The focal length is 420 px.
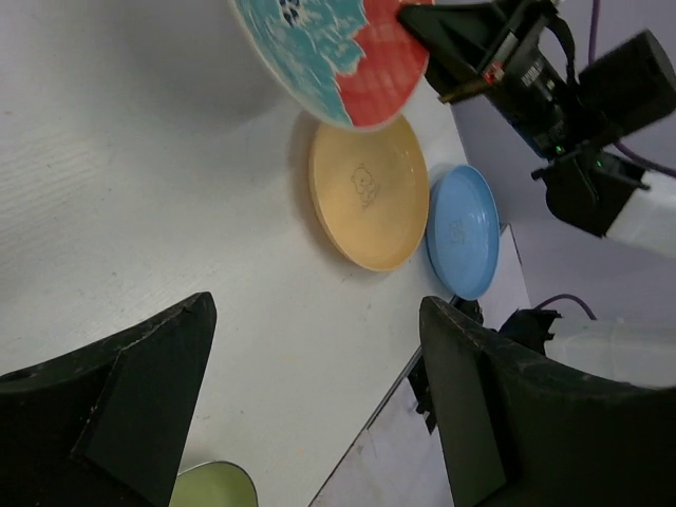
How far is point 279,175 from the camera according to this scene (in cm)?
39.4

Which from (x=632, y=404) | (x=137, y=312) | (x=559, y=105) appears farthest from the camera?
(x=559, y=105)

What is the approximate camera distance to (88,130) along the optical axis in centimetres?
28.0

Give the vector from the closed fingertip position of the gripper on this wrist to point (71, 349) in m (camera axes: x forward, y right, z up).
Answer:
(0.120, -0.164, -0.043)

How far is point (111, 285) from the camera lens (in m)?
0.287

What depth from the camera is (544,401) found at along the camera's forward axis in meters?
0.060

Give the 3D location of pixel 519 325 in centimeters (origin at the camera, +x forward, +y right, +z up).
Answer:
(51.2, 23.5, -8.5)

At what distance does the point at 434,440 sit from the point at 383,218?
12.57 inches

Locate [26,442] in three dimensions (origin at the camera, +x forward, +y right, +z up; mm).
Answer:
(60, -44, -27)

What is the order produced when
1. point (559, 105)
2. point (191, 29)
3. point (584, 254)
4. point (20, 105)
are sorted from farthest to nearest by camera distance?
point (584, 254) > point (559, 105) > point (191, 29) > point (20, 105)

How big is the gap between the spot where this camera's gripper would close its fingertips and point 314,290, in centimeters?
27.4

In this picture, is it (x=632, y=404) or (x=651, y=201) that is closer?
(x=632, y=404)

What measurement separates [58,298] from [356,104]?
0.789 ft

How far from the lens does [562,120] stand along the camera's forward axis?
37.1cm

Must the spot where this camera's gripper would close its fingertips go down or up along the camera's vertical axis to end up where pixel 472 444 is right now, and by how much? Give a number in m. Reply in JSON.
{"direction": "down", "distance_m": 0.025}

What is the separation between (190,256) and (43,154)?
4.65 inches

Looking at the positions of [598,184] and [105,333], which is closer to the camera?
[105,333]

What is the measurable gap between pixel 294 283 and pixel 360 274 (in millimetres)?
98

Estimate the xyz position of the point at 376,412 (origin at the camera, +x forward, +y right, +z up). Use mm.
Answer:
(487, 55, -182)

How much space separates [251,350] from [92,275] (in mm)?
146

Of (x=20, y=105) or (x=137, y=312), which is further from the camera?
(x=137, y=312)

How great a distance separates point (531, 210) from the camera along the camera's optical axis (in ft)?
2.358

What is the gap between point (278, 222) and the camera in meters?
0.392

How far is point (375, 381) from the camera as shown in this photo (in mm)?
486

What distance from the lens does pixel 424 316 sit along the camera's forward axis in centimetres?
14.0

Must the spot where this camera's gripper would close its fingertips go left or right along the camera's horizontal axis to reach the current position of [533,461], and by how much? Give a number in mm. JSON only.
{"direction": "right", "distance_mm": 37}

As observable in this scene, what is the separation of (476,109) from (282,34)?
492mm
